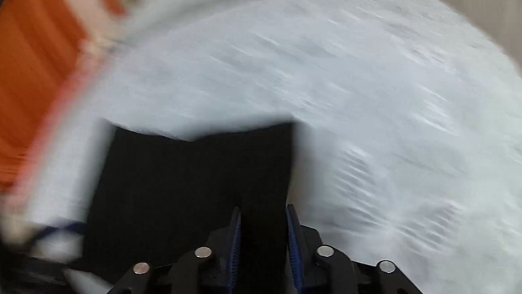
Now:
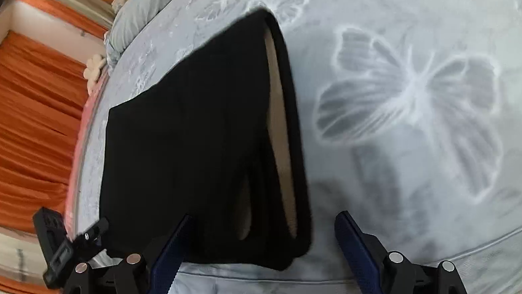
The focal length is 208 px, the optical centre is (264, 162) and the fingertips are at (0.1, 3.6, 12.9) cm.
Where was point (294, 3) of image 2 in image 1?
[310, 94]
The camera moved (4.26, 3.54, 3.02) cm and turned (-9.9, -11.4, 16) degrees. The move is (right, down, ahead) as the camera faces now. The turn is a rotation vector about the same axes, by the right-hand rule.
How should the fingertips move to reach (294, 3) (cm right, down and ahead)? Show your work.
Same point in image 1: (310, 94)
Lens distortion: too large to triangulate
Depth ~ 18.3 cm
Right of the camera ~ 3.4 cm
Down from the camera ~ -18.0 cm
From the fingertips = (right, down, depth) - fingertips = (3.4, -18.0, 18.3) - (0.1, 3.6, 12.9) = (3.3, -21.6, 5.4) cm
Between the fingers? no
